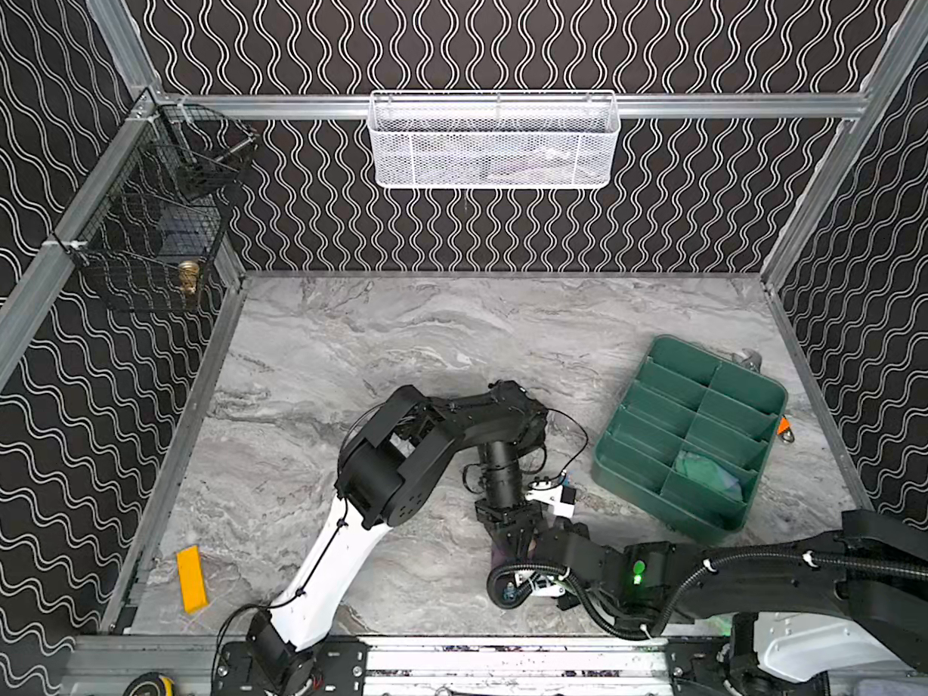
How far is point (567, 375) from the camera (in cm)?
106.9
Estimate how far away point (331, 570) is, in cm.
61.8
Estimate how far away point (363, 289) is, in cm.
120.7
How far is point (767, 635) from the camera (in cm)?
63.3
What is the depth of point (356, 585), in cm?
83.6
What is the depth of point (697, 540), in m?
0.886
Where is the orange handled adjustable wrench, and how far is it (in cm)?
(785, 431), 97.9 cm
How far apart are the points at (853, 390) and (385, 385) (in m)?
0.837
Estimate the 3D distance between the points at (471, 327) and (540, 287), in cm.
18.5
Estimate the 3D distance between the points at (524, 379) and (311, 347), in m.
0.425
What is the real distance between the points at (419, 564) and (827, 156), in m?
1.009
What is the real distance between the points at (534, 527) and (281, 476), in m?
0.436
